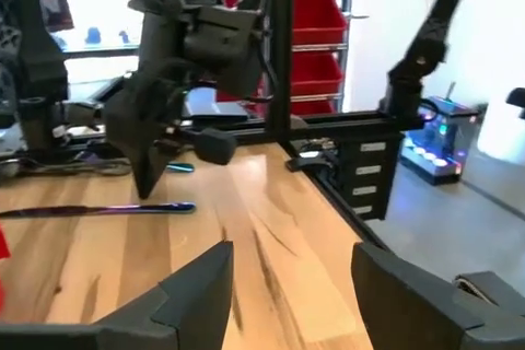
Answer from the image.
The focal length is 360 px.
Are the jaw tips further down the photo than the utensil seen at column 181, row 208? yes
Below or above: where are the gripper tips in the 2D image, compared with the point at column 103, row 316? above
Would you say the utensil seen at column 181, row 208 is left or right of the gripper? left
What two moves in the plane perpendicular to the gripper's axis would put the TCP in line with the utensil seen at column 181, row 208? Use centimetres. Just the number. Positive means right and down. [-9.4, 9.1]
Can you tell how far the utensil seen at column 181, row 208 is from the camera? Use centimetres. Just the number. 40.5
